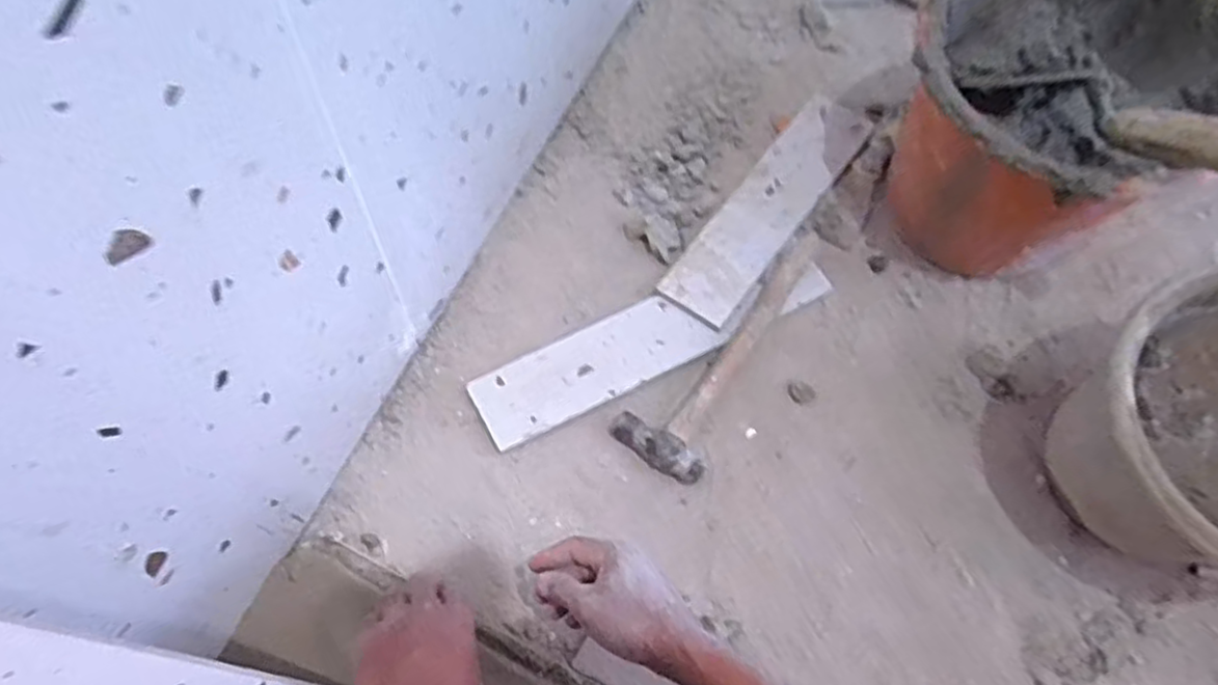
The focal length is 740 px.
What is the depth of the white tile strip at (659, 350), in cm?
74.7
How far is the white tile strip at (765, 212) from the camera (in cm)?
78.6
